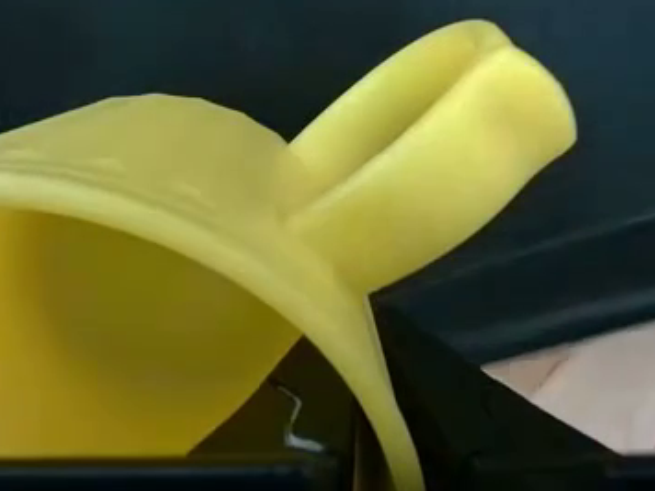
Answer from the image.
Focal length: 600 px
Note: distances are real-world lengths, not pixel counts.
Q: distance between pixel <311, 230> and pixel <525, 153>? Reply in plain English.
Around 3.7 cm.
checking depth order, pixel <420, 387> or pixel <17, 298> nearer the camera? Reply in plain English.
Pixel <420, 387>, I think.
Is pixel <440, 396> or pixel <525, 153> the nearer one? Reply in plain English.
pixel <440, 396>
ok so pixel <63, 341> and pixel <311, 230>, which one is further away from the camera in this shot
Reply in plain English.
Farther: pixel <63, 341>
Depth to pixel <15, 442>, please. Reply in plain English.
About 12.1 cm from the camera.
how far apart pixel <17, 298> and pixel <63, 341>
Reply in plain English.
About 1.5 cm.
